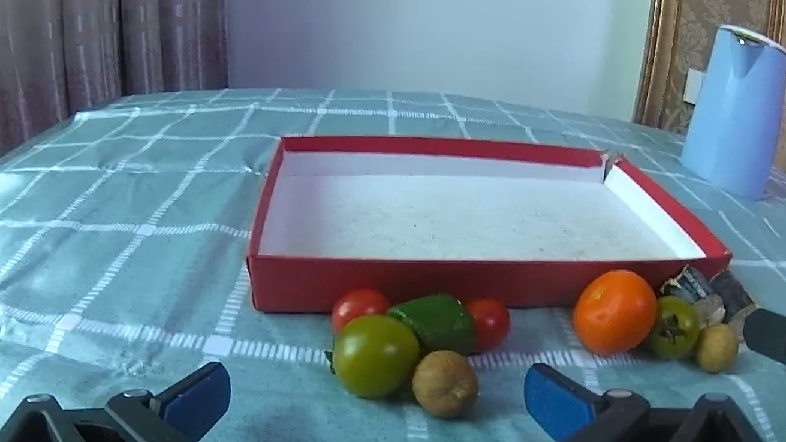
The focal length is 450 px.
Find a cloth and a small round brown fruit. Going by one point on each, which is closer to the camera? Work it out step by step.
Cloth: at (85, 271), depth ≈ 23.6 cm
Small round brown fruit: at (445, 385), depth ≈ 16.1 cm
Depths: 16.1 < 23.6
Closer: small round brown fruit
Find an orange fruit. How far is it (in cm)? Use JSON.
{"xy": [615, 312], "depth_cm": 19.4}
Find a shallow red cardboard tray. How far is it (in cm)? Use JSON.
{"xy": [521, 226], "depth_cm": 31.9}
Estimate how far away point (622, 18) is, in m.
0.93
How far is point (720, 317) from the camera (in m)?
0.21
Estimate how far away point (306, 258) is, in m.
0.20
